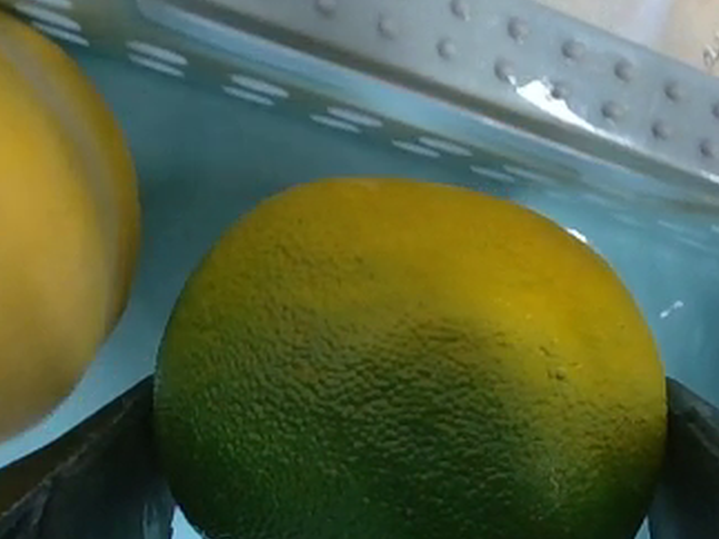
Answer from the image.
The distance from the camera to the surface at column 695, row 404 is 13 centimetres.
The distance from the camera to the surface at column 127, row 491 is 13 centimetres.
The distance from the camera to the surface at column 103, row 114 is 12 centimetres.
The distance from the camera to the surface at column 105, row 493 is 12 centimetres.
The distance from the camera to the surface at column 542, row 344 is 10 centimetres.
The distance from the camera to the surface at column 286, row 232 is 11 centimetres.
